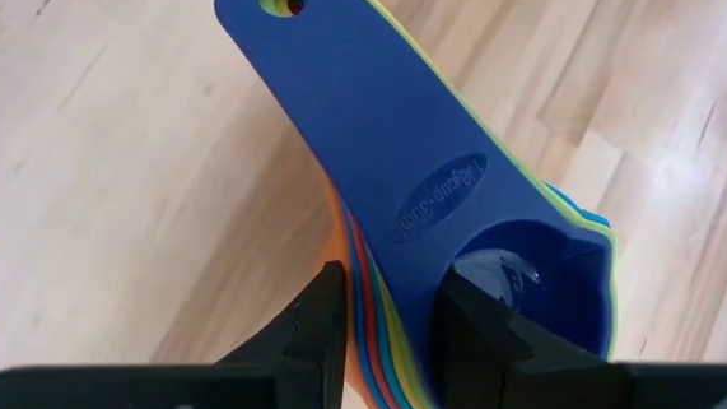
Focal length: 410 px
If you measured from the camera, would point (571, 12) or the dark blue cup @ (378, 154) be closer?
Answer:
dark blue cup @ (378, 154)
What's the camera depth reading for point (74, 258), in cm? Roughly is fine. Digits only.
Answer:
14
please estimate depth for point (115, 189)
(Unit: cm) Roughly is fine. Digits only.
Answer:
14
distance from camera to point (680, 176), in cm? Roughly is fine. Digits only.
Answer:
21
Point (707, 263) — depth, in cm? Roughly is fine. Digits only.
Answer:
21
How far is the dark blue cup @ (378, 154) located from point (707, 263), in cm? Roughly is fine. Digits only.
Answer:
22
